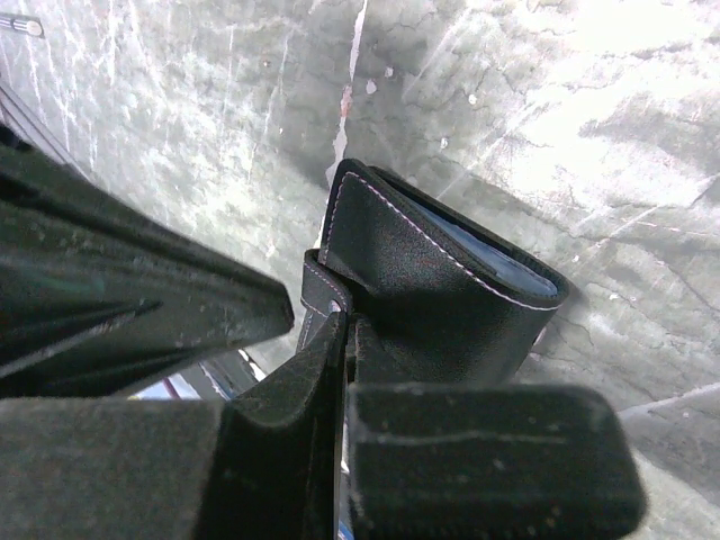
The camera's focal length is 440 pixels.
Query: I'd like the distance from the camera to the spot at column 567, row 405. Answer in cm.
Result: The camera is 3.3 cm from the spot at column 567, row 405.
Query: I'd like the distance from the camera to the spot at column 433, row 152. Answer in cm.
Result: The camera is 12.9 cm from the spot at column 433, row 152.
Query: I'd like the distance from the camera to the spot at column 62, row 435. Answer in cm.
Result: The camera is 3.2 cm from the spot at column 62, row 435.
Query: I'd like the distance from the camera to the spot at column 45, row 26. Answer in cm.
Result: The camera is 32.0 cm from the spot at column 45, row 26.
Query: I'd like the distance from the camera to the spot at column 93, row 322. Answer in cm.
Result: The camera is 10.8 cm from the spot at column 93, row 322.
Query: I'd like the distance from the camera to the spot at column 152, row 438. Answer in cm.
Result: The camera is 3.1 cm from the spot at column 152, row 438.
